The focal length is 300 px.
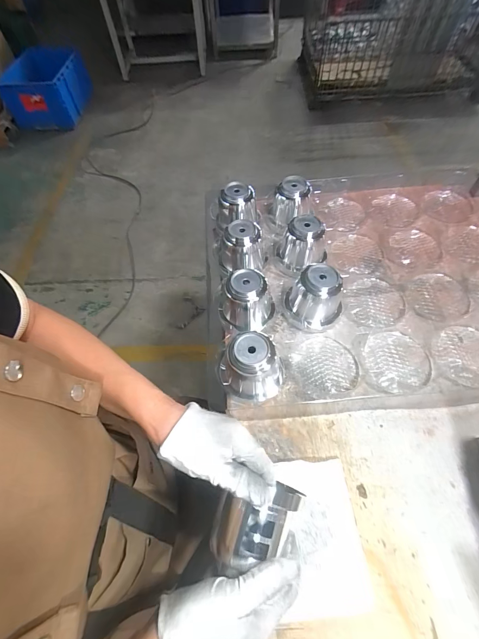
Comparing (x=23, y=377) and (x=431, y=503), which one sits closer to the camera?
(x=23, y=377)

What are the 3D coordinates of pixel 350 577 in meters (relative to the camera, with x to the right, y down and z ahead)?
(0.119, 0.276, 0.324)

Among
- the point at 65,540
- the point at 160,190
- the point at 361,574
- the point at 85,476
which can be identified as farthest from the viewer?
the point at 160,190

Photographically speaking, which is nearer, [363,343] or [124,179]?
[363,343]

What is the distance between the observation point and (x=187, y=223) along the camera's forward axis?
1.70 m

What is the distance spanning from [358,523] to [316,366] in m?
0.20

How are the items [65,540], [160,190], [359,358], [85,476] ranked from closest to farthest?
[65,540] < [85,476] < [359,358] < [160,190]

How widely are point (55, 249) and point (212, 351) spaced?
3.994 ft

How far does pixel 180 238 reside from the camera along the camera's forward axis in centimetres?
166.6

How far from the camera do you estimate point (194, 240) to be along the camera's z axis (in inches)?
63.77

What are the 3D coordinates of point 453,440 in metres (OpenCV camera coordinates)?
(0.277, 0.157, 0.393)

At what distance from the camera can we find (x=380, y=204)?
2.040ft

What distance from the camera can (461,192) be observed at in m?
0.65

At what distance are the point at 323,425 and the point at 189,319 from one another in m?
1.02

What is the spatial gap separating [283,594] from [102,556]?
179mm

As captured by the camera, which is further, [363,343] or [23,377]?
[363,343]

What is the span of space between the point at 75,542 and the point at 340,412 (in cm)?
32.4

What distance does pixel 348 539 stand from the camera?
343 millimetres

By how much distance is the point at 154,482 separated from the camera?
0.39 m

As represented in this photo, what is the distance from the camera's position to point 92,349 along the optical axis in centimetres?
34.1

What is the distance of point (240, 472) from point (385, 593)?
21.9 cm

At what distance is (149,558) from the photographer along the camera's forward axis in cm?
37.5

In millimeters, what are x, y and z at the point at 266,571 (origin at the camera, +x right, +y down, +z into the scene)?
(23, 209, 252)
